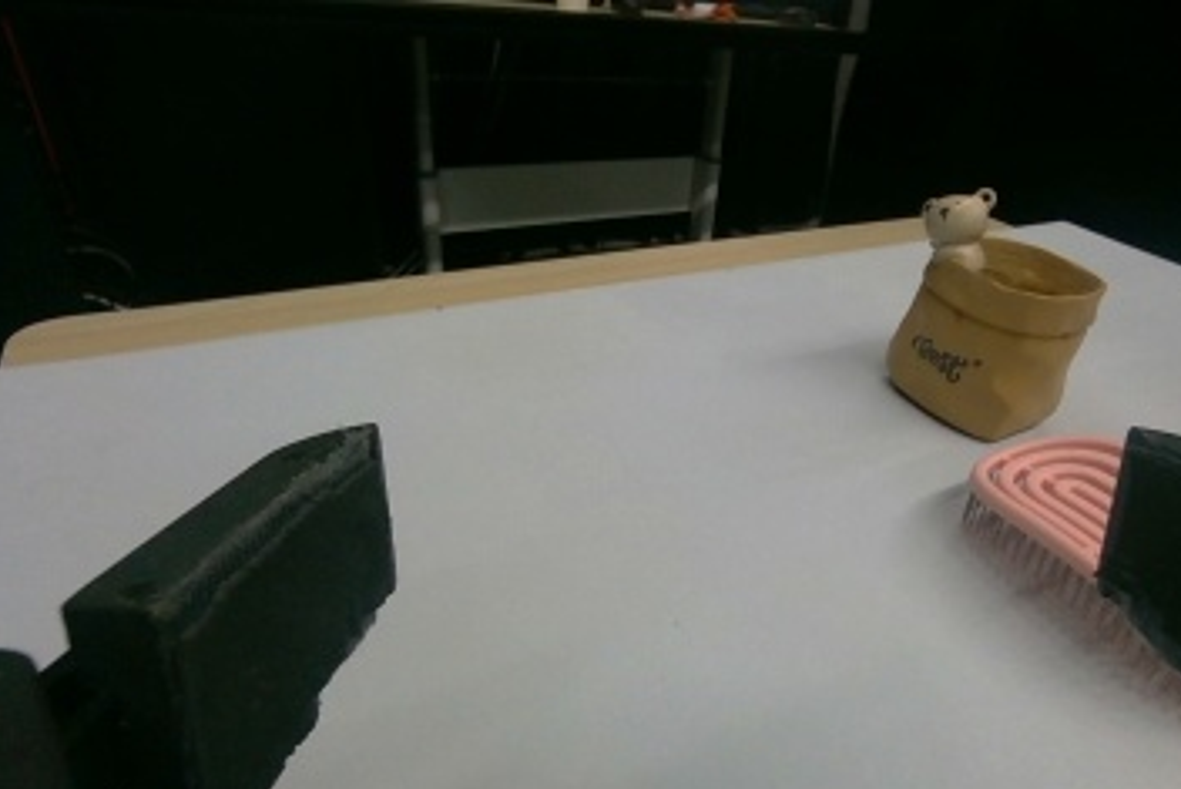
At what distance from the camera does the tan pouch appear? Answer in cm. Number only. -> 32.3
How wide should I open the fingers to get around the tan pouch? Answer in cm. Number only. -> 7.4
